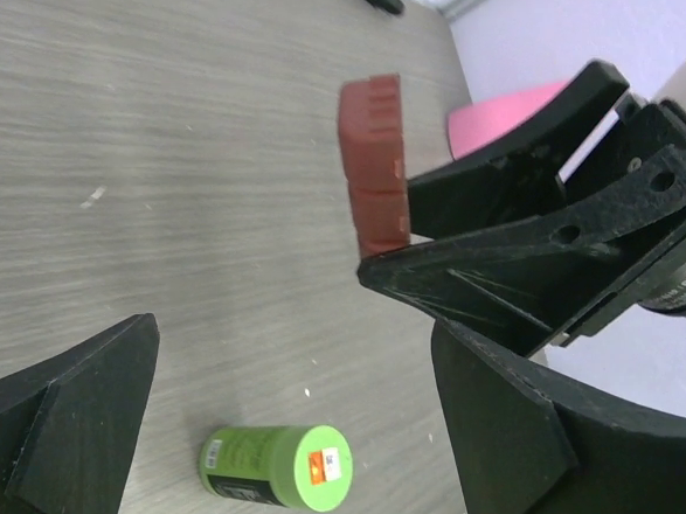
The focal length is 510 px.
Measured in 3D, the distance from the surface at x=507, y=411 to the surface at x=2, y=252 is 12 inches.
The range from the camera to the surface at x=122, y=213 is 14 inches.
The surface at x=2, y=252 lies at roughly 12 inches from the camera.
Taking depth into account, the surface at x=619, y=417 and the surface at x=572, y=338 are 6 inches apart.
From the look of it, the surface at x=572, y=338 is 9 inches from the camera.
Comparing how far the surface at x=492, y=216 and the surface at x=411, y=484 are from the camera, the nearer is the surface at x=492, y=216.
From the viewpoint of this photo, the surface at x=507, y=411 is 4 inches away.
